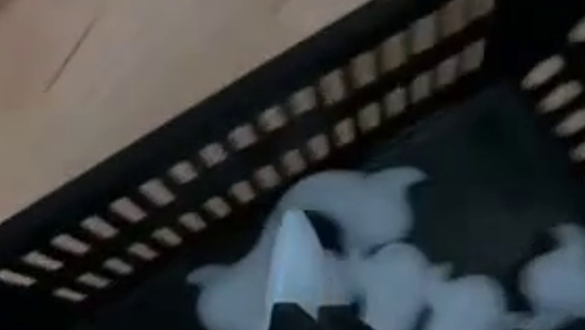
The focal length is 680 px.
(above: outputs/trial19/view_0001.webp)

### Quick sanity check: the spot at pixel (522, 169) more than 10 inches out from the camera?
No.

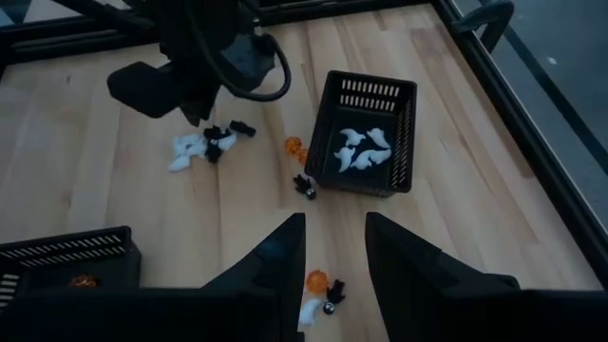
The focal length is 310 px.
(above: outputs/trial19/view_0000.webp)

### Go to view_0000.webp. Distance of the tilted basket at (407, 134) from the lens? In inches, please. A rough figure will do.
14

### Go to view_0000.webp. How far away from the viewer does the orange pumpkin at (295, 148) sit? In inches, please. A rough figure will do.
16

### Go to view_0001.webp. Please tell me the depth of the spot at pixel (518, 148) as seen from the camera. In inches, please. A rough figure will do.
7

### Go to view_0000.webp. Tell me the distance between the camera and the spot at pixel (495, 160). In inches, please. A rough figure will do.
16

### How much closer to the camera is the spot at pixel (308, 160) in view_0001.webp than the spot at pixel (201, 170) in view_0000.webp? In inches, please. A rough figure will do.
9

